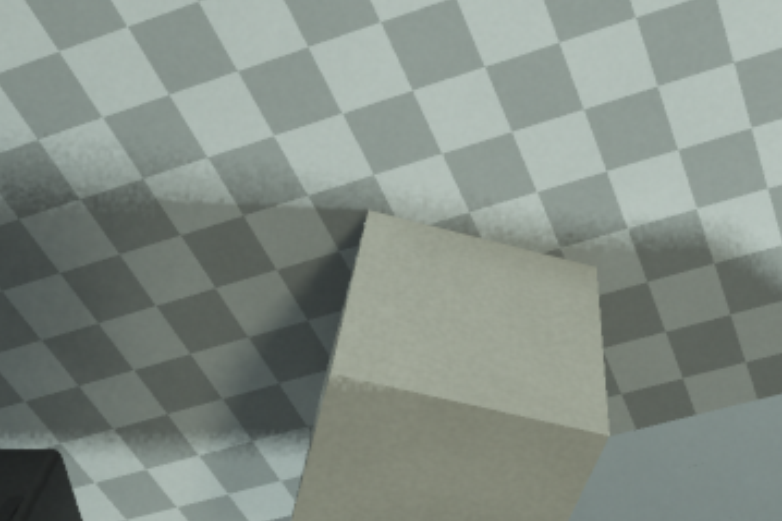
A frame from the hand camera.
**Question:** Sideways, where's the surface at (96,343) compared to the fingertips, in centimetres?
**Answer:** left 5.6 cm

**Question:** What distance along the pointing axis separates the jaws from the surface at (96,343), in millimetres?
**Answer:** ~18 mm

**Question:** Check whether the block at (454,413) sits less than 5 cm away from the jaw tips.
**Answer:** yes

